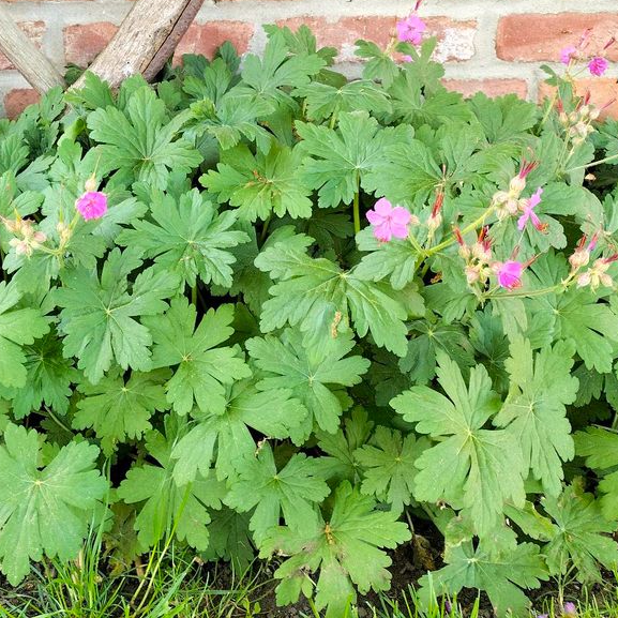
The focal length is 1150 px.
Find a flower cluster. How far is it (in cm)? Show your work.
Pixel: (517, 202)
Edge pixels: (519, 229), (522, 161)
Span in pixels = √((522 − 519)² + (229 − 161)²) = 68 px
Physical span ≈ 5.9 cm
Distance = focal length × physical span / span in pixels = 1150 × 5.9 / 68 = 99.8 cm
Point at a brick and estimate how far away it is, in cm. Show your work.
Pixel: (386, 31)
Edge pixels: (279, 23), (473, 40)
Span in pixels = √((473 − 279)² + (40 − 23)²) = 195 px
Physical span ≈ 23.5 cm
Distance = focal length × physical span / span in pixels = 1150 × 23.5 / 195 = 138.6 cm
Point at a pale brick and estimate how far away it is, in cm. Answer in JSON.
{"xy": [601, 28], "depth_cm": 137.9}
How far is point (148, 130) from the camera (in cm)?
115.8
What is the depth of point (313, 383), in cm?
106.6
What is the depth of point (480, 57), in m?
1.391
